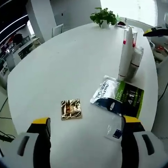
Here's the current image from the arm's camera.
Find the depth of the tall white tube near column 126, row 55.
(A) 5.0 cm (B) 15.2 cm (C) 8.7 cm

(B) 15.2 cm

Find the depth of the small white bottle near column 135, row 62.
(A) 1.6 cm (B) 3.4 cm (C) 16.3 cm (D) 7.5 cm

(C) 16.3 cm

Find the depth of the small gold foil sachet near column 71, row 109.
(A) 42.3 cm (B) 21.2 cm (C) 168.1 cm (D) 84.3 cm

(B) 21.2 cm

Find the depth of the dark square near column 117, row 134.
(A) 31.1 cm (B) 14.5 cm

(B) 14.5 cm

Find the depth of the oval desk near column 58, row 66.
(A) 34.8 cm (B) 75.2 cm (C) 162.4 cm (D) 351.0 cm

(A) 34.8 cm

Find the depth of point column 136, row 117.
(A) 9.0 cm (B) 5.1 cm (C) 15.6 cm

(C) 15.6 cm

